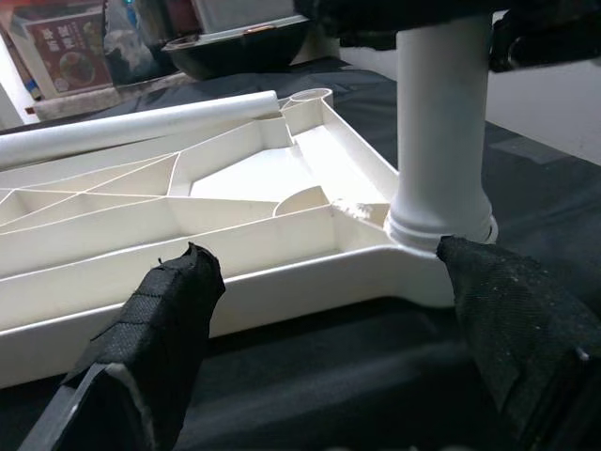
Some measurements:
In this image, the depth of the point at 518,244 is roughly 205mm.
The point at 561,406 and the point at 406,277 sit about 108mm from each other.
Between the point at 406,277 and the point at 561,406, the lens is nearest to the point at 561,406.
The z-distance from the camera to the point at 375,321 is 176mm.
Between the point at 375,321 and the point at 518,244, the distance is 94mm.
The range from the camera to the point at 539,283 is 71mm.
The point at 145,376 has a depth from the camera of 64mm.
